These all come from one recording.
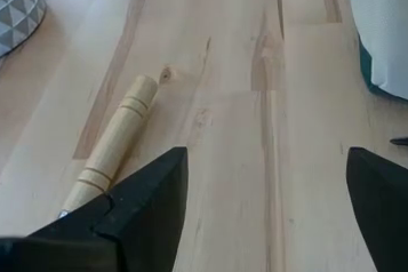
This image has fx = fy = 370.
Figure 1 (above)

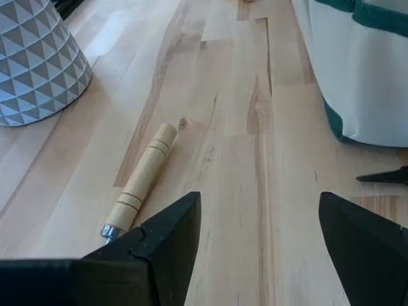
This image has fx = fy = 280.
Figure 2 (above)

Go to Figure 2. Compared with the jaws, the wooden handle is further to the left in the image.
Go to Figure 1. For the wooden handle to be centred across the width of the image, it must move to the right.
